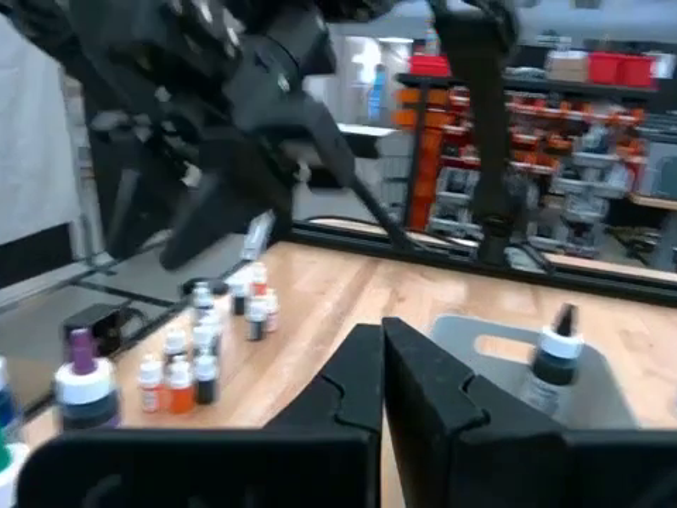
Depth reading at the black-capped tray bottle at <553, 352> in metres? 0.347 m
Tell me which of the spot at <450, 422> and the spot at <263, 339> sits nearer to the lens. The spot at <450, 422>
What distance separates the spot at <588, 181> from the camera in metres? 2.034 m
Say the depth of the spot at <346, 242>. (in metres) 0.785 m
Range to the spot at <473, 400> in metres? 0.067 m
